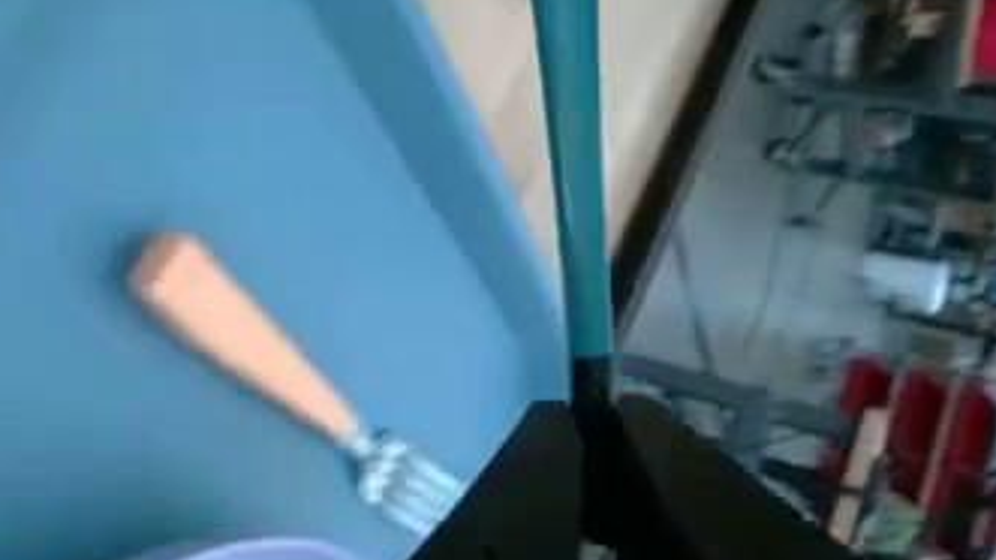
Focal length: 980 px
The horizontal offset in the image from the tool tip to the handle at pixel (188,287) is 79 mm to the left.
The forward distance from the fingertips along the approach axis to the handle at pixel (188,287) is 115 mm.
